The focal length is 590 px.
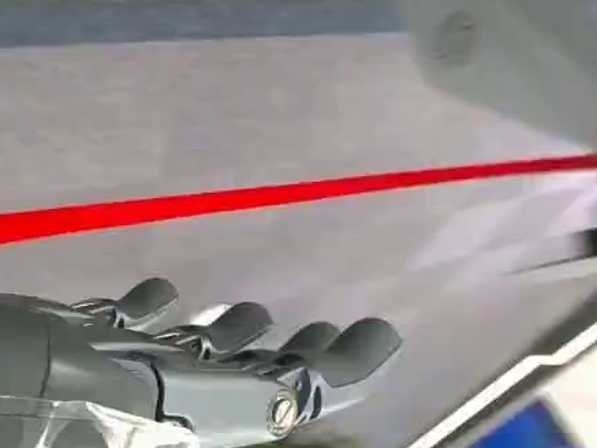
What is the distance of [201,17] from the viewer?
126.5 centimetres

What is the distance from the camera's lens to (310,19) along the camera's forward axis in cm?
140.1

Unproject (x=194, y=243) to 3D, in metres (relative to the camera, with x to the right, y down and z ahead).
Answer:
(-0.332, 0.062, 1.850)

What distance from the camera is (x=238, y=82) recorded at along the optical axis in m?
1.45

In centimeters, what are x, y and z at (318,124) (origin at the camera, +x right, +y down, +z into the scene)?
(5.3, -28.4, 169.7)

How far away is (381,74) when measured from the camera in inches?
65.10

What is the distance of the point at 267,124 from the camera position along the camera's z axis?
160.5 centimetres

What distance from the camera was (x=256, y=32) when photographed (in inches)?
53.48

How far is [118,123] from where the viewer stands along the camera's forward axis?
138.7cm

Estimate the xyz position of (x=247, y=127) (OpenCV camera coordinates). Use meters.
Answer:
(-0.140, -0.261, 1.585)

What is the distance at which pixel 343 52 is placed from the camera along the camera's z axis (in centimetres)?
153.1

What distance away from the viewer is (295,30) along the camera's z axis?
1.41 m
